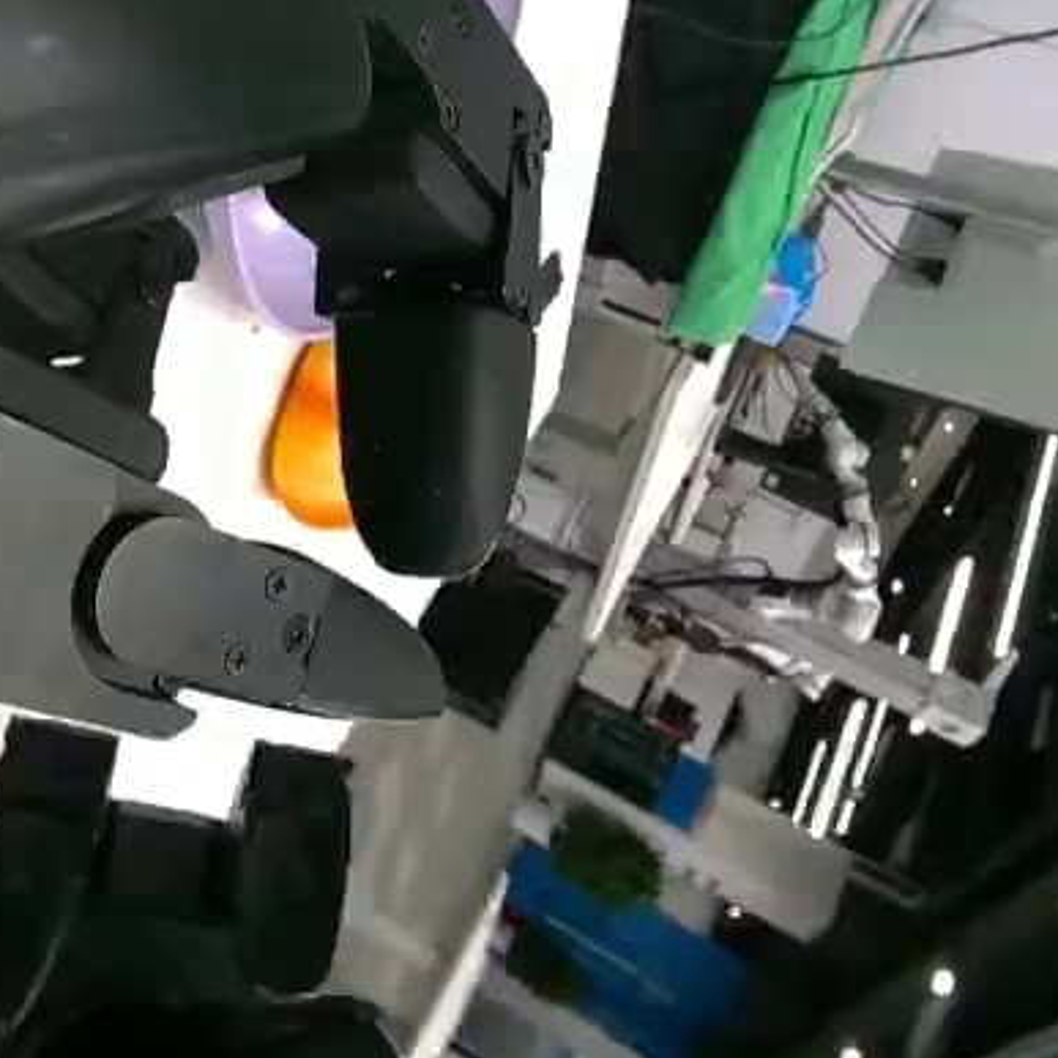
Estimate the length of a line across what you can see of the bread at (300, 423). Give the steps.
Physical size ≈ 6.6 cm
Edges: (294, 367), (312, 525)
Size in pixels = √((312 - 294)² + (525 - 367)²) = 159 px
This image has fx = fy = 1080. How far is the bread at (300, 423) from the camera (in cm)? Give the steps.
Distance = focal length × physical size / size in pixels = 1080 × 6.6 / 159 = 44.8 cm
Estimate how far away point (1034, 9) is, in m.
2.01
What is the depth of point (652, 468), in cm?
130.5
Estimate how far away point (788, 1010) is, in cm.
470.9
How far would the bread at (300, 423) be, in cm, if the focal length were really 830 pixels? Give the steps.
Distance = focal length × physical size / size in pixels = 830 × 6.6 / 159 = 34.5 cm
